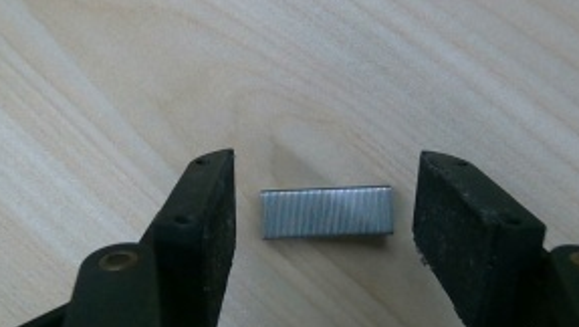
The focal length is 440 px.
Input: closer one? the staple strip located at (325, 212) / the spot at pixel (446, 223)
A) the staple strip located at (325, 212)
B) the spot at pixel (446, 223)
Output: B
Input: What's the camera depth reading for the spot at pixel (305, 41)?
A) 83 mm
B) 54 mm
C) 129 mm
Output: C
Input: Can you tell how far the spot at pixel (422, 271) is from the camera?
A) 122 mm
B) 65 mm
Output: A
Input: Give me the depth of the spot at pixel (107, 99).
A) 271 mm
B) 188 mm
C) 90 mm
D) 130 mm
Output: D
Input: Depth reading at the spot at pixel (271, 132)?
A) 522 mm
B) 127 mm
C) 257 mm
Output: B
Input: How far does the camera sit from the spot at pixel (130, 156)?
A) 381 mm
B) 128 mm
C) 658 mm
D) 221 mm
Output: B
